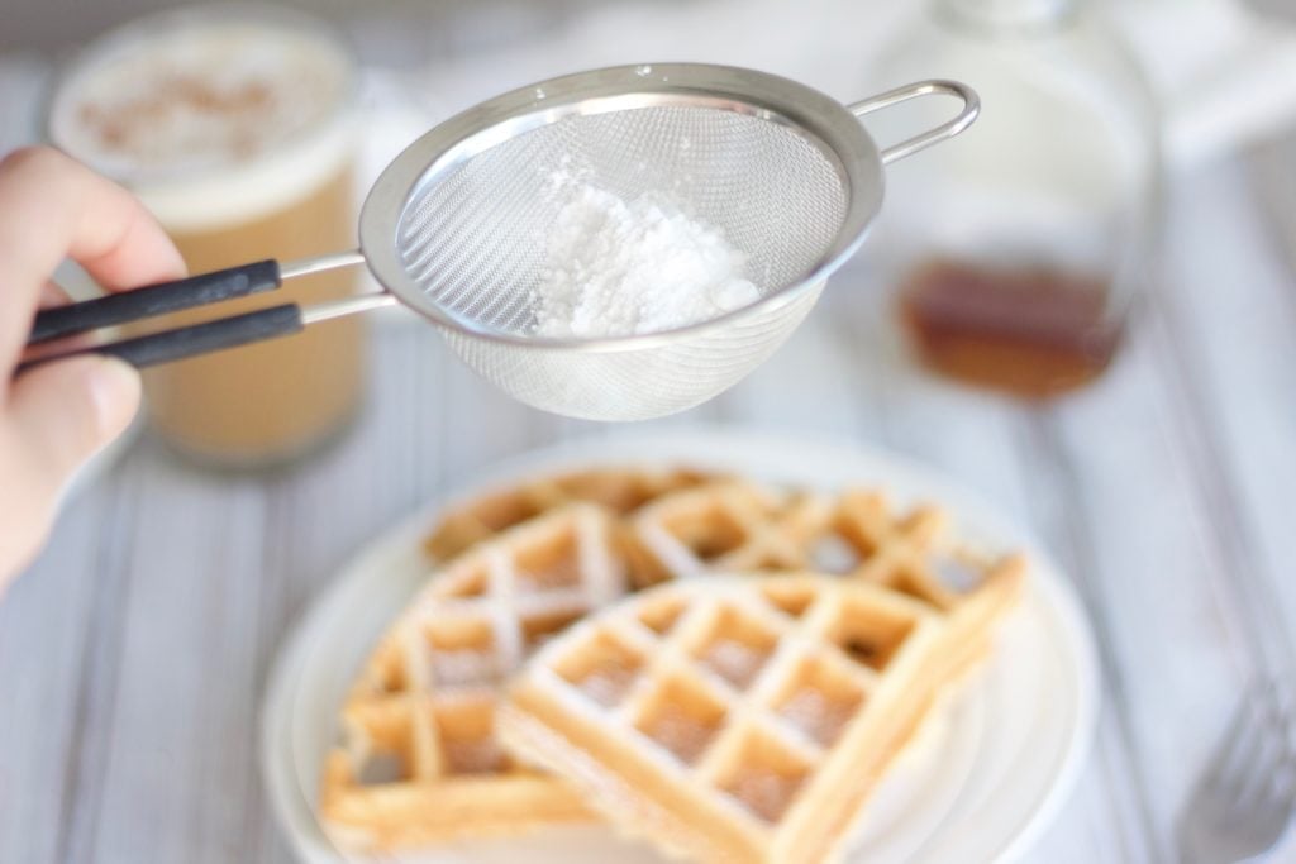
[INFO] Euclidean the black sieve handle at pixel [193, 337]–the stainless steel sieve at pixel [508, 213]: 0.108 metres
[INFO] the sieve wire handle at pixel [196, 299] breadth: 0.016 metres
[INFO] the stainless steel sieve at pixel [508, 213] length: 0.229 metres
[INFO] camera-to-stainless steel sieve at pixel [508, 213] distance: 0.561 metres
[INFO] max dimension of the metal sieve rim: 0.119 metres
